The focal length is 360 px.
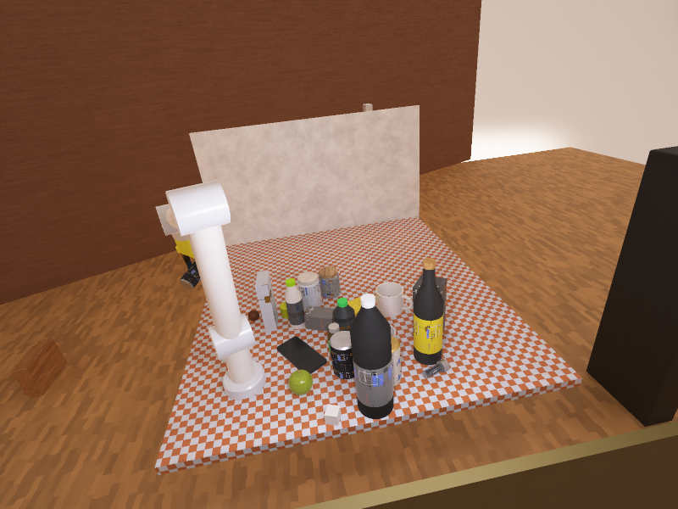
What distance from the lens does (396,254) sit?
1.553m

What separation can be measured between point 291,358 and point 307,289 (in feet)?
0.822

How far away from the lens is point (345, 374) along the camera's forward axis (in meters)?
0.943

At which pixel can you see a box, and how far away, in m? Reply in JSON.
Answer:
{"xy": [319, 318], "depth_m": 1.125}

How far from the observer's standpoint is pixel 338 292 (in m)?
1.303

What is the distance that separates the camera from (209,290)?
2.498 feet

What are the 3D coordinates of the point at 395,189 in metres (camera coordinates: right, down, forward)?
(0.286, -0.330, 1.829)

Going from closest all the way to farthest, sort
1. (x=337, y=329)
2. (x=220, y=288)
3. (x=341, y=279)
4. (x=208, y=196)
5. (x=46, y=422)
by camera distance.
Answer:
(x=208, y=196) < (x=220, y=288) < (x=337, y=329) < (x=341, y=279) < (x=46, y=422)

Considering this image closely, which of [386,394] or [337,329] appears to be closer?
[386,394]

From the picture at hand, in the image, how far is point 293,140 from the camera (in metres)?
1.646

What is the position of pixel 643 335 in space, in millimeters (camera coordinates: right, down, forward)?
(1236, 328, 1459)

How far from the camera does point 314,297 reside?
48.32 inches

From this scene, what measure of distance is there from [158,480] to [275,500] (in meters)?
0.531

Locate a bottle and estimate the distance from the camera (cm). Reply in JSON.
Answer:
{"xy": [428, 317], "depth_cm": 90.1}

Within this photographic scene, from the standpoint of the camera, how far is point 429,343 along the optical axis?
0.938 metres

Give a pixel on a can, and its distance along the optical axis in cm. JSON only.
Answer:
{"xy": [341, 355], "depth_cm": 91.3}

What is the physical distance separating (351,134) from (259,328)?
99.2cm

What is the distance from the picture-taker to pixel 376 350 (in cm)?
74.7

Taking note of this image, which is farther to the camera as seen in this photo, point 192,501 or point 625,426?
point 625,426

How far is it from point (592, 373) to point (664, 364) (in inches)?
16.03
